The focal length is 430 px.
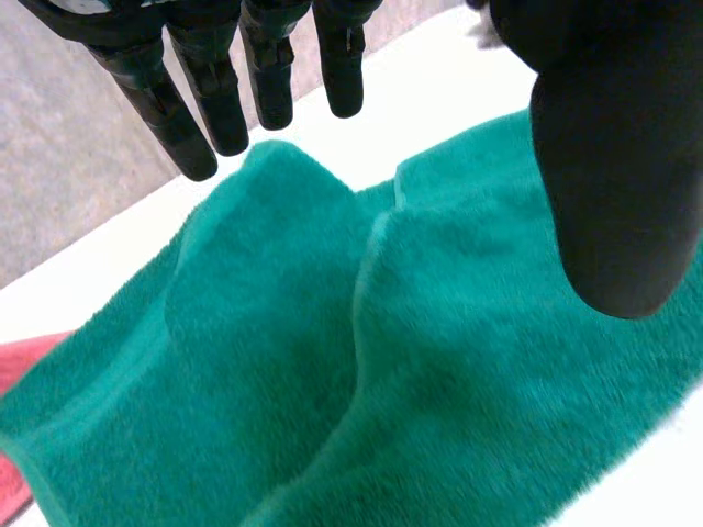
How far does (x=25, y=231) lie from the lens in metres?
0.560

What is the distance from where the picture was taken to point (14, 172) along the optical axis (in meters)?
0.538

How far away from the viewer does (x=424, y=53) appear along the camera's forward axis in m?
0.675

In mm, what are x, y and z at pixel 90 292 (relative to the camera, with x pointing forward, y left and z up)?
(450, 275, -27)

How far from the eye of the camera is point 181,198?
1.879 ft

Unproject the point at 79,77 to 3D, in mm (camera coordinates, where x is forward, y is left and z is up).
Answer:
(553, 354, 246)

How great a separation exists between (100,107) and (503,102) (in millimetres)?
514

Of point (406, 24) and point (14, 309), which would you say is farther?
point (406, 24)

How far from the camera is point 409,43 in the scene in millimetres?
777

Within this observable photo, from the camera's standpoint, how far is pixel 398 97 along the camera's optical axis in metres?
0.558

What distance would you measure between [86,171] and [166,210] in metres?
0.134

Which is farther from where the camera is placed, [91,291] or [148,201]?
[148,201]

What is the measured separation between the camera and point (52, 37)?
1.740 feet

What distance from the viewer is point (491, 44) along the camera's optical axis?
22.24 inches

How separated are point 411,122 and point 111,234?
1.356 ft

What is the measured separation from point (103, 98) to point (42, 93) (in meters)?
0.068

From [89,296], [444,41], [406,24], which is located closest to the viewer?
[89,296]
